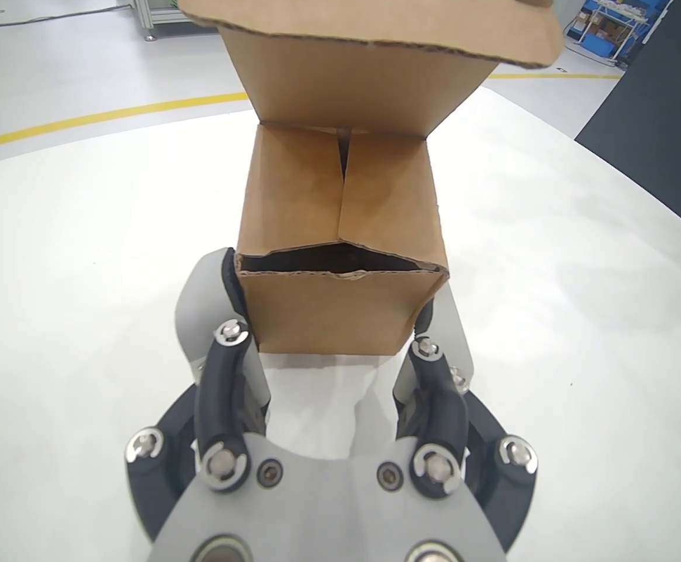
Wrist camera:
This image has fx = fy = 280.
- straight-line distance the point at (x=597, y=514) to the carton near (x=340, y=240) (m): 0.185
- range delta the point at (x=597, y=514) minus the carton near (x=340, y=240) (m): 0.031
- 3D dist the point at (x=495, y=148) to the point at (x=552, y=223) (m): 0.120
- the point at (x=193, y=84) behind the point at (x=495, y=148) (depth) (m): 1.285
